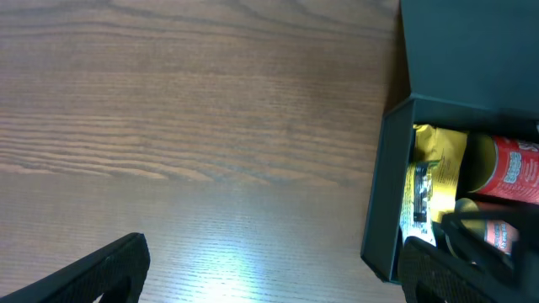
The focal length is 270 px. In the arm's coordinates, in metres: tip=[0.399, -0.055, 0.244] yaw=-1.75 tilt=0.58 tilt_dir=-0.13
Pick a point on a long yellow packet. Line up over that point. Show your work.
Long yellow packet: at (440, 143)
Going straight down, the gripper lands at: (276, 203)
Gap right in the image ≈ 0.187 m
Gap up in the image ≈ 0.072 m
Image right, in the arm's axes = (cos(yaw), sin(yaw)) = (cos(-1.75), sin(-1.75)) = (-0.178, -0.984)
Image up, in the arm's axes = (-sin(yaw), cos(yaw)) = (0.984, -0.178)
Move = gap right × image right + gap up × image up = 0.187 × (-0.178, -0.984) + 0.072 × (0.984, -0.178) = (0.038, -0.197) m
New position = tip + move = (0.399, -0.055) + (0.038, -0.197) = (0.437, -0.252) m
Length of the move = √(0.038² + (-0.197)²) = 0.201 m
Lined up before the move (within 0.02 m)? 0.201 ≥ 0.02, so no
